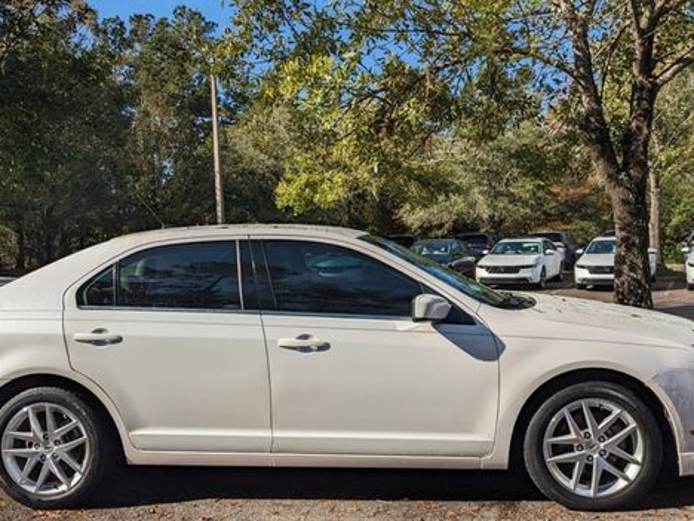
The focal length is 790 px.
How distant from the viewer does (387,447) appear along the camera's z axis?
431 centimetres

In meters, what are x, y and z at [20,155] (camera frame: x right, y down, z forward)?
(-5.61, -1.80, 13.48)

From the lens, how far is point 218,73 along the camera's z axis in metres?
8.61

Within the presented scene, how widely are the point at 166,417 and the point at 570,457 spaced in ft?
7.25

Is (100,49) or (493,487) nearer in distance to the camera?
(493,487)

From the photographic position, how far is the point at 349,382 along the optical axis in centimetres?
431

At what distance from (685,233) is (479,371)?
39872 millimetres

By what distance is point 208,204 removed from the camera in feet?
110

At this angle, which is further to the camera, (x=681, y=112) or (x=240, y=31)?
(x=681, y=112)

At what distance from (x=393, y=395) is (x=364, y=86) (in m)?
4.75

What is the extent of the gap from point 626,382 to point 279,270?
6.59 ft

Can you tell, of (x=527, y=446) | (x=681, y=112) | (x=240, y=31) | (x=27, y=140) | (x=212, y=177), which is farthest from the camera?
(x=212, y=177)

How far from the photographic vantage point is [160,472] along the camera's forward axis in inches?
201

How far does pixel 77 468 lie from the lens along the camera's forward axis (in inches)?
175

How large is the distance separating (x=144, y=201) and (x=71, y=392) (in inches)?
1138

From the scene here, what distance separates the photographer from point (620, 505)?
4255 millimetres

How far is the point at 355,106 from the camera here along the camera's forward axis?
27.7 ft

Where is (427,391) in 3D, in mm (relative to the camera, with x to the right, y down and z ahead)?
(435, 704, 4289)

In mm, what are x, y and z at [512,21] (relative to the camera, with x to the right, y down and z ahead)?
(1578, -2281, 7626)

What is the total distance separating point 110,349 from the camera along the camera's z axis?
441cm

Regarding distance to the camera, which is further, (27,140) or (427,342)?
(27,140)

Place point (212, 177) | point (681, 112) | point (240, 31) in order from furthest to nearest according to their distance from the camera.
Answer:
point (212, 177) > point (681, 112) > point (240, 31)

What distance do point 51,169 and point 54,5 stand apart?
283 cm
